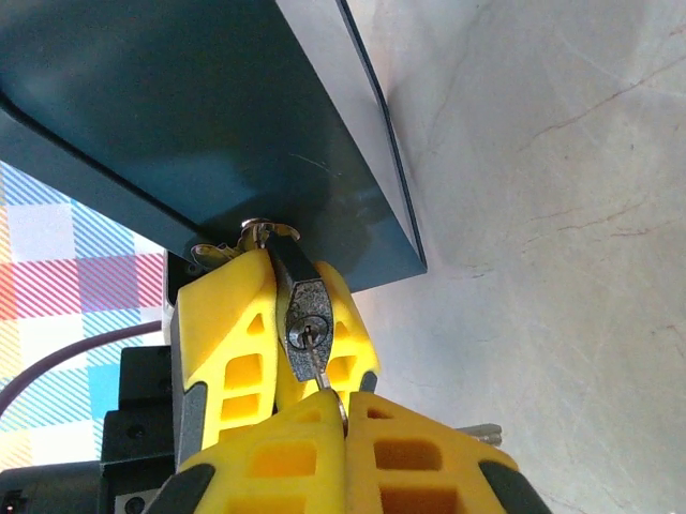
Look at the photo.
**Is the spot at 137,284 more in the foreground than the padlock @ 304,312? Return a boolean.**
False

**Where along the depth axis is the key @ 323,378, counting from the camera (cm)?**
11.8 cm.

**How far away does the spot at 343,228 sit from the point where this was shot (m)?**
0.154 m.

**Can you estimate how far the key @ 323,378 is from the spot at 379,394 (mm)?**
211 mm.

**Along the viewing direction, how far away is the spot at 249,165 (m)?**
0.117 m.

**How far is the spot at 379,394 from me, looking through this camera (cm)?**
31.4 cm.

